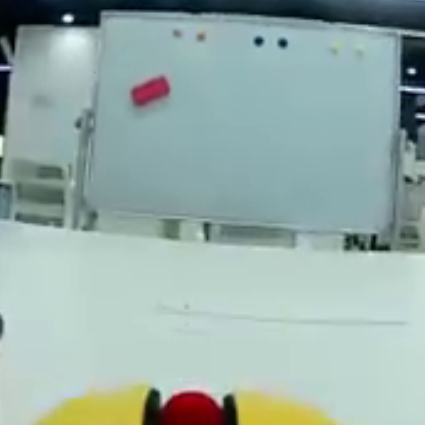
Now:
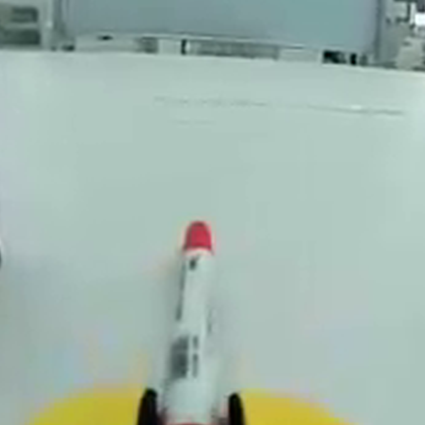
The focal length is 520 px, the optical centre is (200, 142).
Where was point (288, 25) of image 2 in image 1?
[307, 210]
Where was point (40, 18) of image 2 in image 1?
[65, 178]
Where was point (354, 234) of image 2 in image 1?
out of view
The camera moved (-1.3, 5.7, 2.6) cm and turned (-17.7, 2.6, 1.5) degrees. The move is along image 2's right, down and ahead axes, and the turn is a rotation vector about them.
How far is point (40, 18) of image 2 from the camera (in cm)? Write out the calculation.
Match in image 1: (65, 178)
Lens distortion: too large to triangulate
Estimated depth ~ 385.9 cm
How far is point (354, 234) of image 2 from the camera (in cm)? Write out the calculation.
Match in image 1: out of view, so can't triangulate
Estimated depth ~ 23.8 cm
